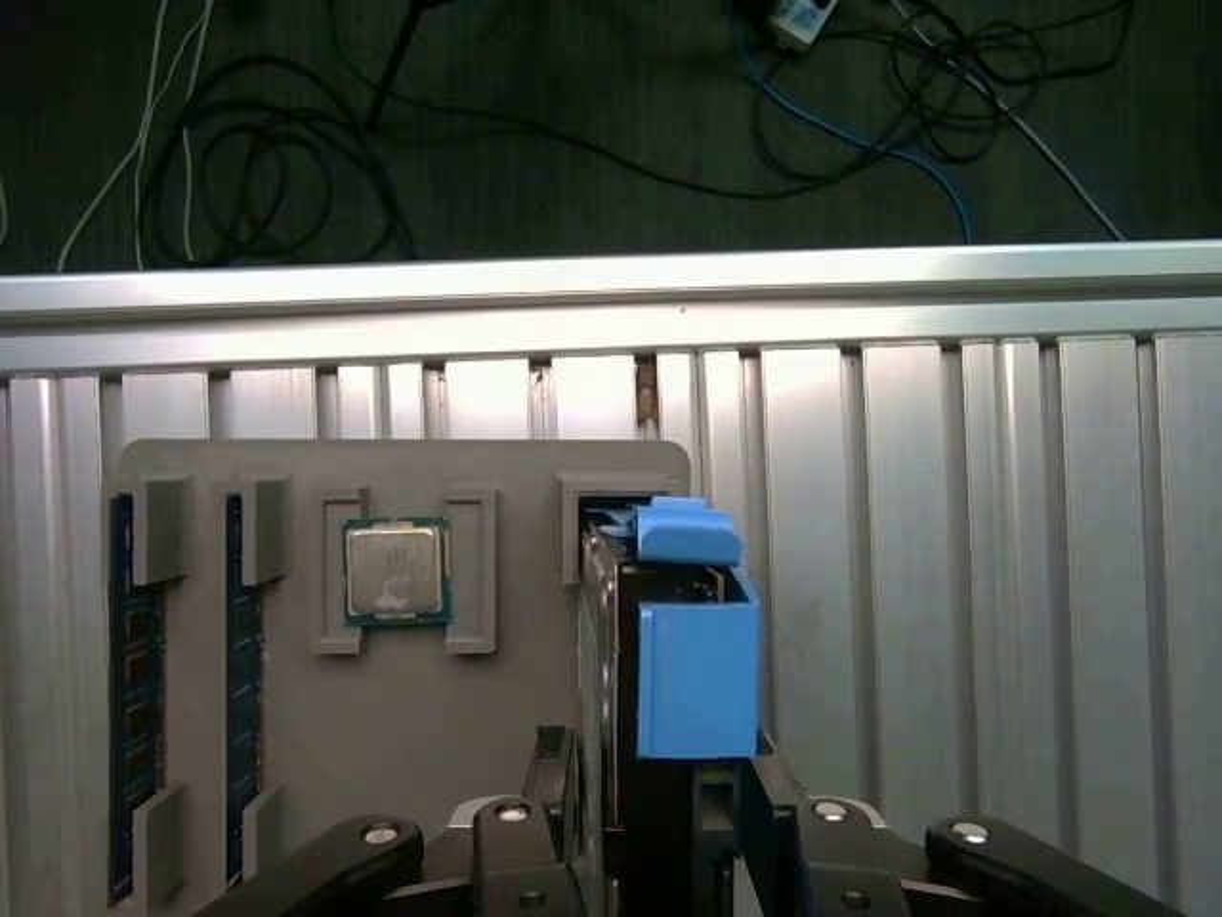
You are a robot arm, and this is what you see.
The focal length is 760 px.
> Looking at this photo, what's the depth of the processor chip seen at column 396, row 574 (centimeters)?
Depth: 26.1 cm.
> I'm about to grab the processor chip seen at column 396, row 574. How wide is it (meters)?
Around 0.035 m, I'd say.
